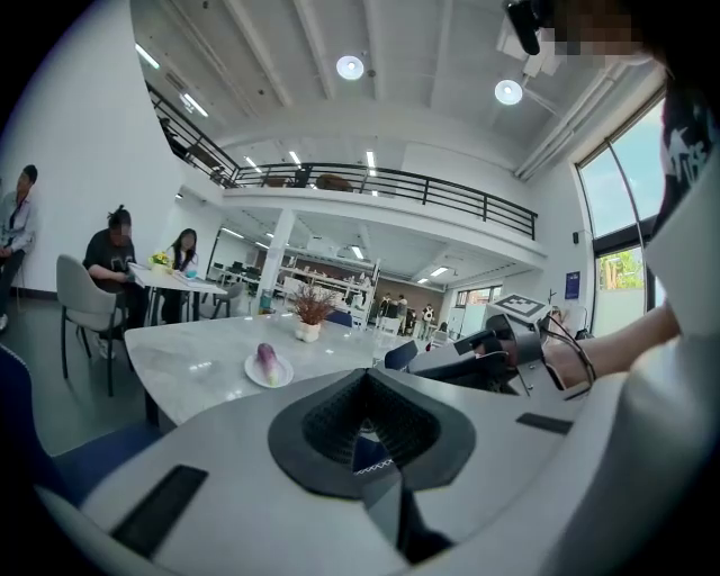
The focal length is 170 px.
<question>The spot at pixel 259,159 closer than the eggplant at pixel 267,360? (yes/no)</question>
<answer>no</answer>
